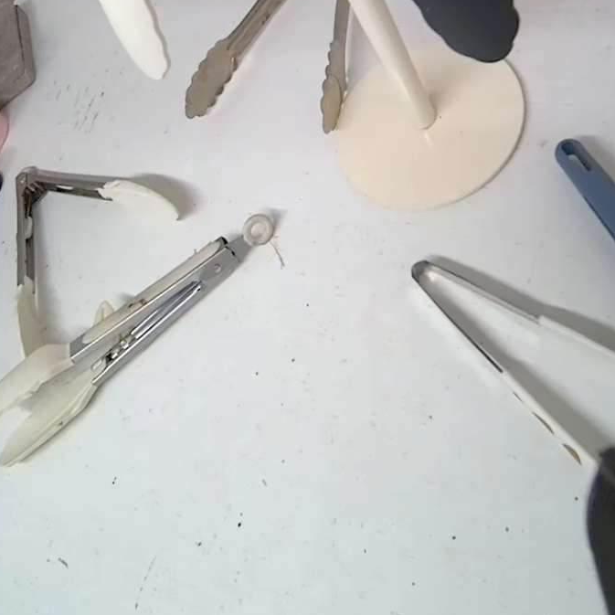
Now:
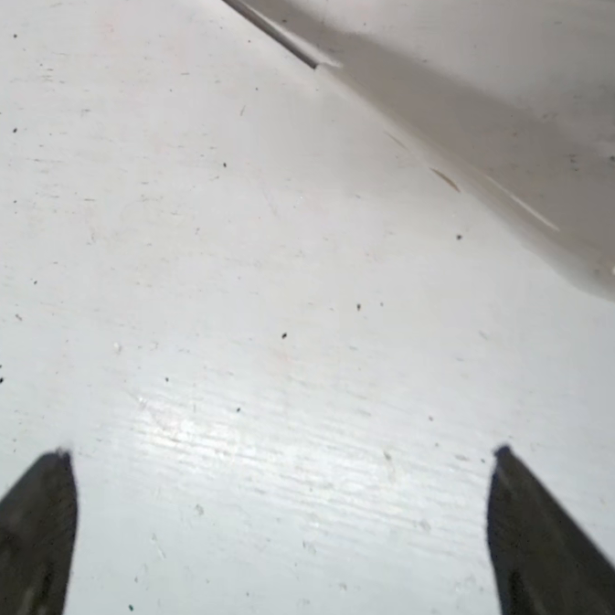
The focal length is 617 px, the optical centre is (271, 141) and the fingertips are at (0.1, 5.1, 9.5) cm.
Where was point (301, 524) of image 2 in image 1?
out of view
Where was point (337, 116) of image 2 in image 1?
[507, 405]
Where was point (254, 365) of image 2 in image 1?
[429, 554]
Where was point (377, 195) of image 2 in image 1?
[527, 459]
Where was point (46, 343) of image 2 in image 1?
[280, 505]
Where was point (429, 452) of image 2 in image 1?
out of view
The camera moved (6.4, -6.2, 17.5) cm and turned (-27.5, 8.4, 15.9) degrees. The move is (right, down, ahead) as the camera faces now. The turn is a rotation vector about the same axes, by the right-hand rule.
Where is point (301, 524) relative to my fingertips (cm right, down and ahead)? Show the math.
Same point in image 1: out of view, so can't triangulate
Depth: about 19.6 cm
Right of the camera: about 0.9 cm
Down from the camera: about 11.4 cm
From the fingertips = (right, down, depth) - fingertips = (0.9, 11.4, 19.6) - (0.1, 5.1, 9.5) = (0.8, 6.3, 10.1) cm
Between the fingers? no
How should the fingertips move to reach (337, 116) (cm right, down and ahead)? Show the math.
Same point in image 1: (507, 405)
Lens distortion: small
With the camera's turn undone = (507, 405) rotated by (27.5, -8.4, -15.9) degrees = (415, 39)
Shift in x = 415 - 337 = 78 px
Pixels from centre = 415 - 271 = 144 px
Depth = (focal length * move right - pixels from centre * move ahead) / shift = (617 * 6.4 - 144 * 17.5) / 78 = (3948.8 - 2520) / 78 = 1428.8 / 78 = 18.3 cm
Right of the camera = (x - centre x) * depth / focal length = (337 - 271) * 18.3 / 617 = 2.0 cm
Down from the camera = (y - centre y) * depth / focal length = (116 - 141) * 18.3 / 617 = -0.7 cm
From the fingertips = (right, down, depth) - fingertips = (2.0, -0.7, 18.3) - (0.1, 5.1, 9.5) = (1.9, -5.8, 8.8) cm
Between the fingers? no
